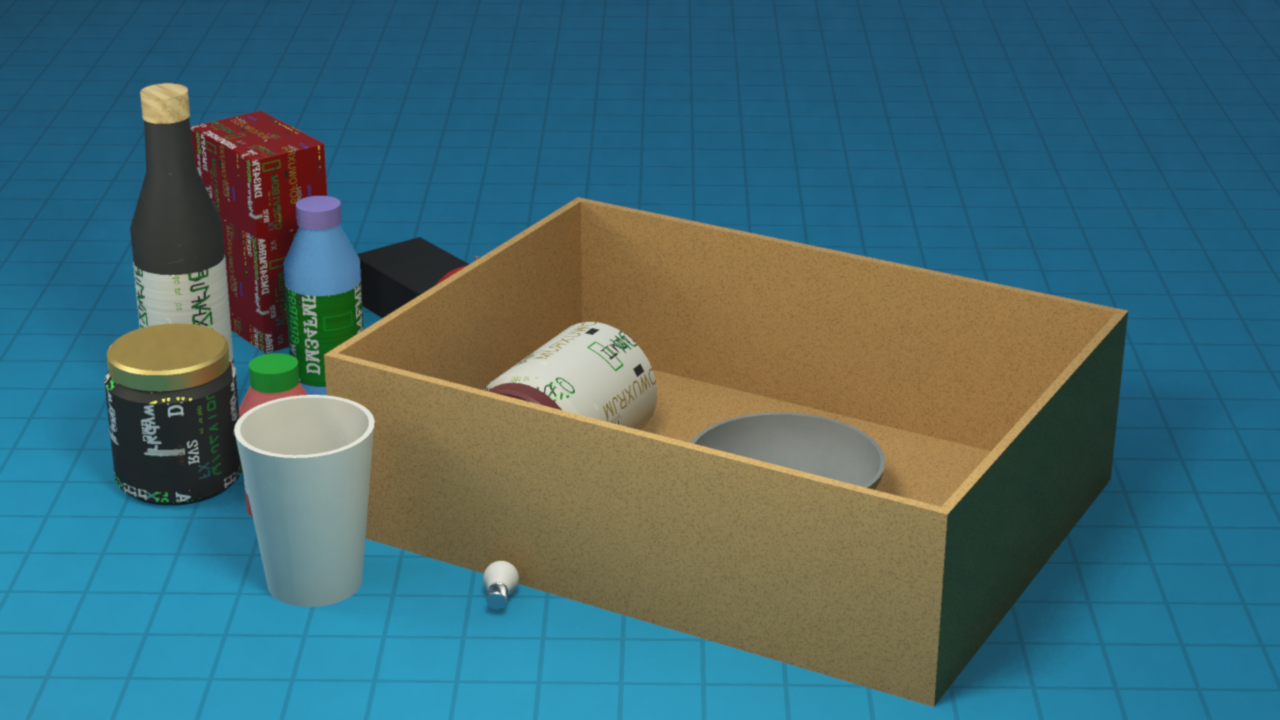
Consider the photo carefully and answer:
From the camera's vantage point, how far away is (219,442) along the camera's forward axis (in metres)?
1.43

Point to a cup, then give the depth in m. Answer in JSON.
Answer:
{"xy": [309, 494], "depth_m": 1.287}

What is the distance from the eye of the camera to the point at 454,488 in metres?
1.35

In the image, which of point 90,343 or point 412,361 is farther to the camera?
point 90,343

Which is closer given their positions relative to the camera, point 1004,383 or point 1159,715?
point 1159,715

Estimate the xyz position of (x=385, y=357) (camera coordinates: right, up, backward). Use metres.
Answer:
(-0.158, 0.002, -1.410)

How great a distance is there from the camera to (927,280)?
1.48m

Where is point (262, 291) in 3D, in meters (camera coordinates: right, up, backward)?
(-0.270, 0.049, -1.623)

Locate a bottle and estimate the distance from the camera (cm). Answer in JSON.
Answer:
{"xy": [176, 225], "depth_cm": 147.2}

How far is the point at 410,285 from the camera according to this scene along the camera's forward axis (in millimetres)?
1659

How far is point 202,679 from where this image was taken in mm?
1259

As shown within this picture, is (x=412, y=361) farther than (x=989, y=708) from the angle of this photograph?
Yes

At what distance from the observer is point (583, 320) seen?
5.345 ft

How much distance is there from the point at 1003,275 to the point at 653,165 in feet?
1.20

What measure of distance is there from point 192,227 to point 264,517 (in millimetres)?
257

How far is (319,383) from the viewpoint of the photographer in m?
1.56

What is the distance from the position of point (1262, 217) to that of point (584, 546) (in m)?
0.83

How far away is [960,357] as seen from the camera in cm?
148.8

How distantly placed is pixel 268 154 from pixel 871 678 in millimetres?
607
